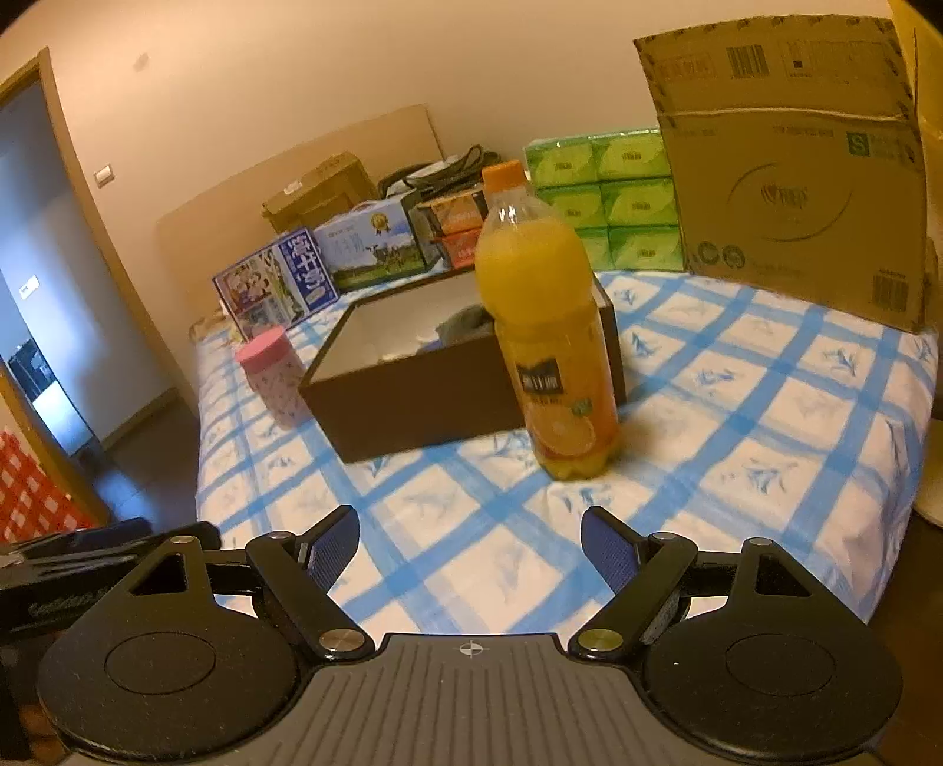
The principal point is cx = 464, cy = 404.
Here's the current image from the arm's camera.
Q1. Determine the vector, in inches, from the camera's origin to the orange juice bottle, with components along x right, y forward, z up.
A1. 1.7, 11.5, 3.9

